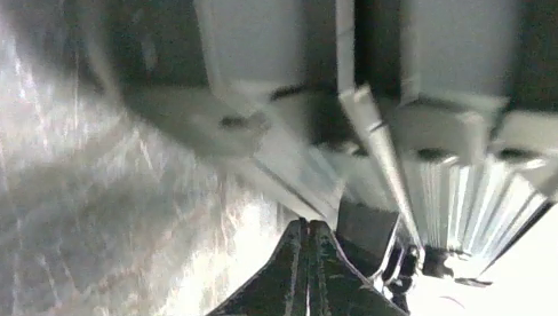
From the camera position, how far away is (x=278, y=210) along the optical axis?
21.0cm

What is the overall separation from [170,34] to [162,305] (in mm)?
95

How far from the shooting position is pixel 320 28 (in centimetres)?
5.7

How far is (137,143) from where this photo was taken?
119 millimetres

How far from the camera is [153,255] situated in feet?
0.43

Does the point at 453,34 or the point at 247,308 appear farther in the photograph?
the point at 247,308

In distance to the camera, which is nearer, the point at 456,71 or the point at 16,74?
the point at 456,71

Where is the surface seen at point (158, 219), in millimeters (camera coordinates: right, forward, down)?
(-31, 131, 16)

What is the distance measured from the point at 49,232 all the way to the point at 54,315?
0.02m

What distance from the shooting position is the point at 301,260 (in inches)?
4.29

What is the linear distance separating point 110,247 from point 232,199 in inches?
2.31

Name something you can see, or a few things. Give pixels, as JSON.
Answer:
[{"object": "case", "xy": [397, 7]}]

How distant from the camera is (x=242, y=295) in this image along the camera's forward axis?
89 millimetres

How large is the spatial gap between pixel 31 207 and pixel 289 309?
5.1cm

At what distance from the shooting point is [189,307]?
0.500 feet

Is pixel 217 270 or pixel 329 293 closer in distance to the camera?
pixel 329 293

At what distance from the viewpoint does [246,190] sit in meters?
0.18

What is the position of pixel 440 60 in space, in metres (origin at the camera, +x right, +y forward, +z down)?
(0.018, 0.055, -0.011)
